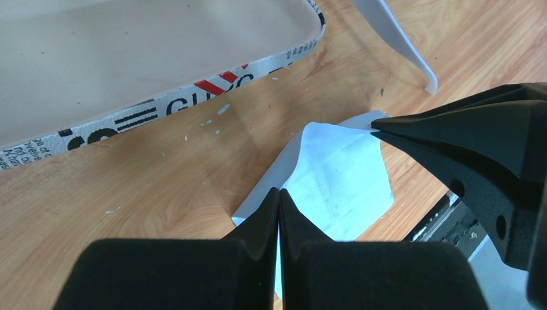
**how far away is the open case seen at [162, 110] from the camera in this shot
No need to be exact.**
4 inches.

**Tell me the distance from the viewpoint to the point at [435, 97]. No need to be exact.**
10 inches.

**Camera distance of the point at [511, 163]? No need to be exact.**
3 inches.

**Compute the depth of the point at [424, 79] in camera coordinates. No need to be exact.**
10 inches.

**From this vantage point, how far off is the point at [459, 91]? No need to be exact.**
11 inches.

